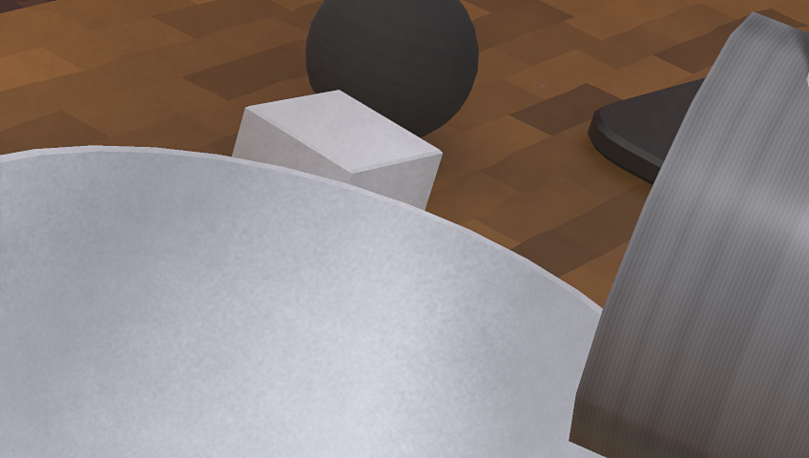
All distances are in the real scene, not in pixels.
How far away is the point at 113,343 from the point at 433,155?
0.111 metres

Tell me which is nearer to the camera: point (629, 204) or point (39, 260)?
point (39, 260)

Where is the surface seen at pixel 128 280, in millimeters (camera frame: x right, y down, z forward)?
(-66, 12, 558)

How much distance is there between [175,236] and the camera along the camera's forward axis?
56.3 centimetres

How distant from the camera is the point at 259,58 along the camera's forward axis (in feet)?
2.634

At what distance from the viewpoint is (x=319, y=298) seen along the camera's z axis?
0.572 meters

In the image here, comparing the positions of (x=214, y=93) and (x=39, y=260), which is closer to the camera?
(x=39, y=260)

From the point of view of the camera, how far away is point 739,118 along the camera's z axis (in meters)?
0.269

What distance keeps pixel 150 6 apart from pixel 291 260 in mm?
270

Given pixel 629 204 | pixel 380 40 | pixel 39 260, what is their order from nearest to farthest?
pixel 39 260
pixel 380 40
pixel 629 204

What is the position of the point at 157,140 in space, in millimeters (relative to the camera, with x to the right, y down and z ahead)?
(-76, -27, 717)

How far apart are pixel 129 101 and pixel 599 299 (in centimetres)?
16.3

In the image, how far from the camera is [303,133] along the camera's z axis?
0.604 metres

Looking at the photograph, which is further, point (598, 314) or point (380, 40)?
point (380, 40)

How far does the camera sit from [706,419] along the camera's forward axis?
0.889ft

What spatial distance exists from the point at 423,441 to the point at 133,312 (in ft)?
0.250

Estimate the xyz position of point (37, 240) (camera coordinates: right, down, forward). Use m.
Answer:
(-0.086, 0.003, 0.542)

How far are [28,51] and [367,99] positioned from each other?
0.369 feet

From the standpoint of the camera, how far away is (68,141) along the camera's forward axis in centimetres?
69.8

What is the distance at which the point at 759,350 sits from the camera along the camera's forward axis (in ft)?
0.868

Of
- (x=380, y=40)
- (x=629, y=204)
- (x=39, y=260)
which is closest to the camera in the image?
(x=39, y=260)

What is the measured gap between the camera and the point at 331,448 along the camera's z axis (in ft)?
1.830

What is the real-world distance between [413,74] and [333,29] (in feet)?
0.099
